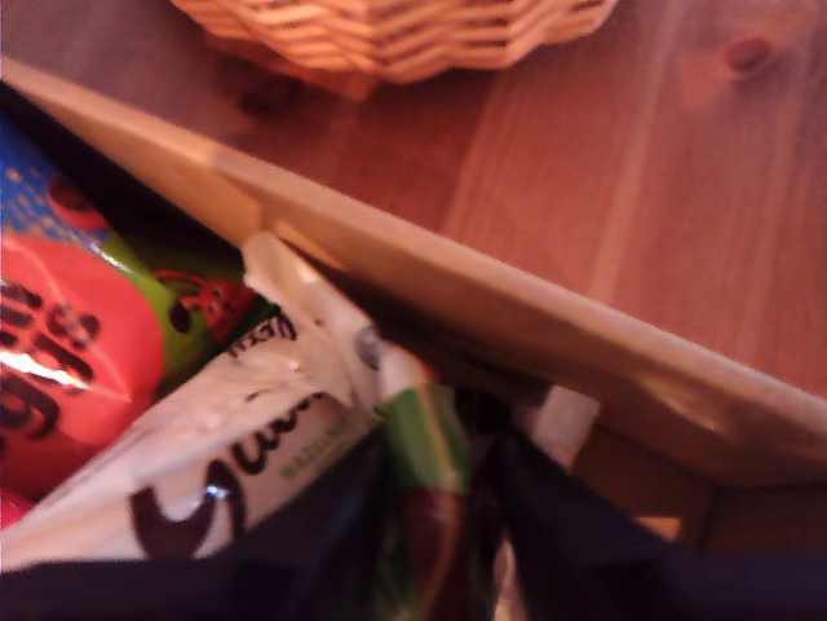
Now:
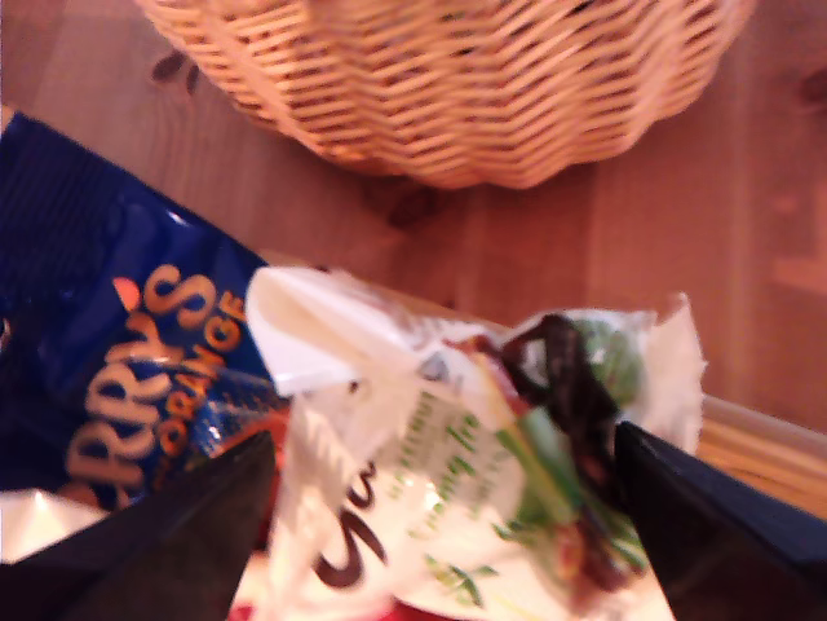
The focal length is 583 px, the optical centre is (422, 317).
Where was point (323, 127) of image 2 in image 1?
out of view
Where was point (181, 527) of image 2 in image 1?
on the gripper
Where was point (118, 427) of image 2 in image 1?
out of view
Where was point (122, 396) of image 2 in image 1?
out of view
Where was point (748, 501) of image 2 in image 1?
on the gripper
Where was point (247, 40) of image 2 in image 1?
out of view
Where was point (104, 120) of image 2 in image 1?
out of view
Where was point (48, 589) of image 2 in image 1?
on the gripper
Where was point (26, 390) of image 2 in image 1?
out of view
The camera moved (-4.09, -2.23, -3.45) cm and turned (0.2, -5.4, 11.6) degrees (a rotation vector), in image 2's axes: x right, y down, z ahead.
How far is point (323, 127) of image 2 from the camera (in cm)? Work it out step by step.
Match in image 1: out of view, so can't triangulate
Depth by eye ≈ 18.0 cm
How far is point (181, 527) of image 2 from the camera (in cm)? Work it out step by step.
Match in image 1: it moves with the camera, so can't triangulate
Depth by eye ≈ 9.3 cm
